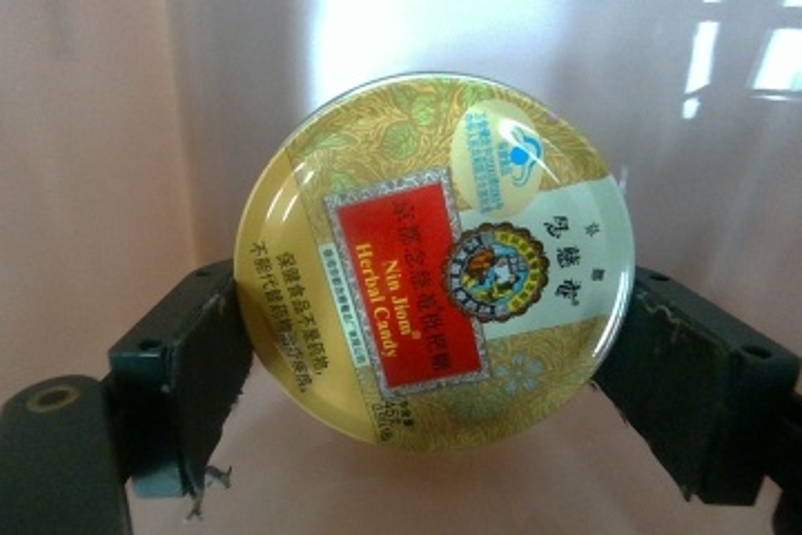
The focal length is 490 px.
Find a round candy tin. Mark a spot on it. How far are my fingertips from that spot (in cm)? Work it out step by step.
Where the fingertips would meet: at (411, 295), depth ~ 11.2 cm
Round candy tin: at (435, 261), depth ~ 8.0 cm
Forward = object depth - fingertip depth = 8.0 - 11.2 = -3.2 cm
Right of the fingertips ~ 0.1 cm
Down from the fingertips ~ -0.7 cm
Total distance = sqrt(forward**2 + right**2 + down**2) = sqrt((-3.2)**2 + 0.1**2 + (-0.7)**2) = 3.3 cm
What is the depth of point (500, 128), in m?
0.07
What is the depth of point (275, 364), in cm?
8.8
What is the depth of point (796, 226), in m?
0.12
